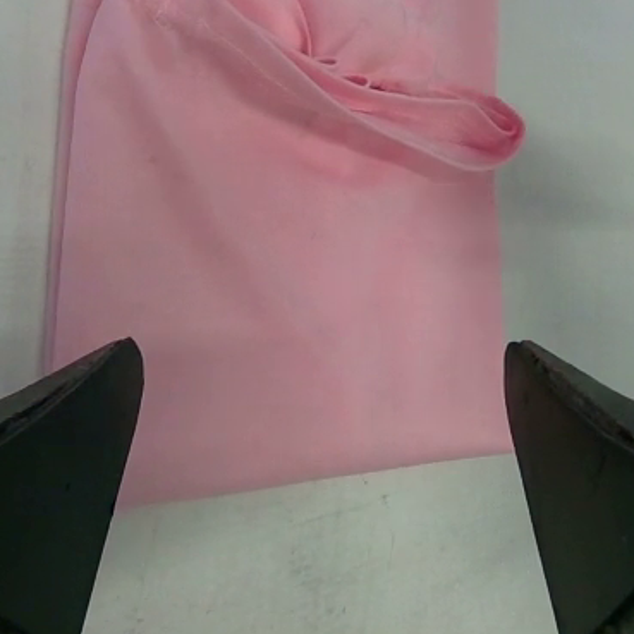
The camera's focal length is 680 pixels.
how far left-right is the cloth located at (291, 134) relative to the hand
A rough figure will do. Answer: Left by 2 cm
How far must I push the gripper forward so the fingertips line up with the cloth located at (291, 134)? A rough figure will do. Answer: 15 cm
